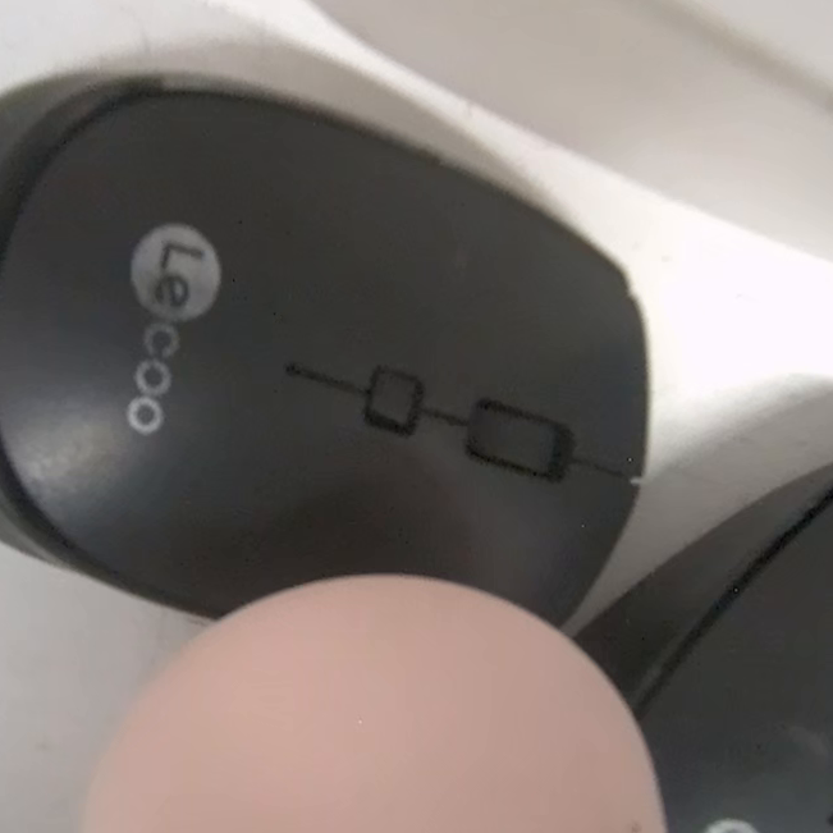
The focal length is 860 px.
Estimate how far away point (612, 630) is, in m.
0.122
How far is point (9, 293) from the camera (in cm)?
8.7
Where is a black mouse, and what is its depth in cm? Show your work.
Location: (260, 358)
Opposite edges: (188, 611), (344, 122)
Apparent size = √((344 - 188)² + (611 - 122)²) = 513 px
True size ≈ 5.5 cm
Depth = focal length · true size / apparent size = 860 · 5.5 / 513 = 9.2 cm
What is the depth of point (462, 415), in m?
0.103
